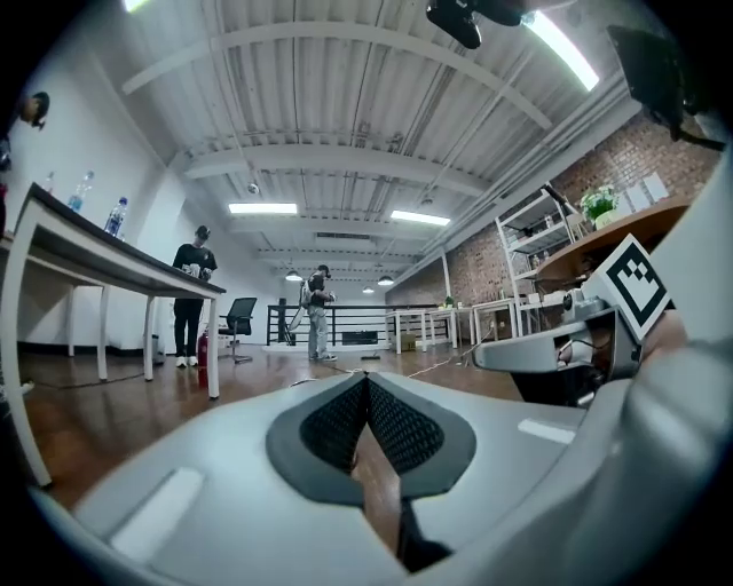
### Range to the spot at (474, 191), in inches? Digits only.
96.6

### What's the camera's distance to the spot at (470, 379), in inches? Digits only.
48.0

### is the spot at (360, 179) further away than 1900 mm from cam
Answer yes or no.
yes

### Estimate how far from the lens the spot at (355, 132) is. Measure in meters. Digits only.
1.856

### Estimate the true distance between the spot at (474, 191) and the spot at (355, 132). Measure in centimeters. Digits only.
215.7

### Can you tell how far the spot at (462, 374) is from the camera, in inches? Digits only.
54.2

